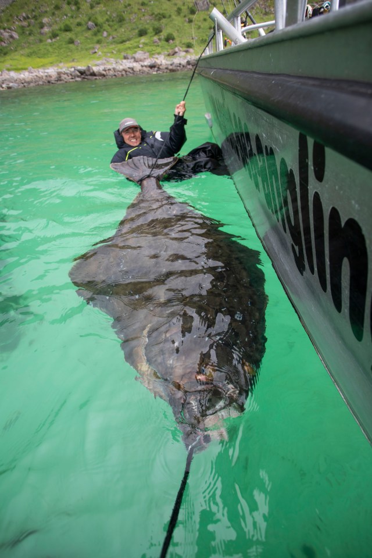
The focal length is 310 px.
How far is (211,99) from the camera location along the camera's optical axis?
186 inches

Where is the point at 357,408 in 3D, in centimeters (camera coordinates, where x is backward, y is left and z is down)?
(-134, -75, 57)

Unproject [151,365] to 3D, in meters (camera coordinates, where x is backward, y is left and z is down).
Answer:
(-1.79, 0.20, 0.51)

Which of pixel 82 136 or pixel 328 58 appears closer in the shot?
pixel 328 58

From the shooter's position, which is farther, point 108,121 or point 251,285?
point 108,121

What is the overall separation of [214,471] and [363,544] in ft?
2.14

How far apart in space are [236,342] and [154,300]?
672mm

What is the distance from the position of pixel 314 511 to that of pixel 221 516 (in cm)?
41

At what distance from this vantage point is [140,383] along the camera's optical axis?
6.17 feet

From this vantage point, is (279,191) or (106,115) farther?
(106,115)

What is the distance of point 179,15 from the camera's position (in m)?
35.3

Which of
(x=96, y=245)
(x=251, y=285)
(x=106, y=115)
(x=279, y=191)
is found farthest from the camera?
(x=106, y=115)

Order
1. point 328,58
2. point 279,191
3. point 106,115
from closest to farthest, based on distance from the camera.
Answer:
1. point 328,58
2. point 279,191
3. point 106,115

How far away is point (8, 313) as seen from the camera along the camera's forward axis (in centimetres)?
259

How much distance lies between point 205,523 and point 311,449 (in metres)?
0.63

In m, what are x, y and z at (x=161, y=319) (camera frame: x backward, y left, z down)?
(-1.99, 0.16, 0.27)

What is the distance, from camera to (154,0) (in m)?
38.7

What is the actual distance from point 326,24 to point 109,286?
2.03 meters

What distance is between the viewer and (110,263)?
265cm

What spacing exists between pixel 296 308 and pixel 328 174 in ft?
3.84

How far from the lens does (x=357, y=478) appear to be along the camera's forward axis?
142 centimetres

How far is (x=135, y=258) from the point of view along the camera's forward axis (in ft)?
8.61

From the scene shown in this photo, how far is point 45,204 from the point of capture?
14.4 ft
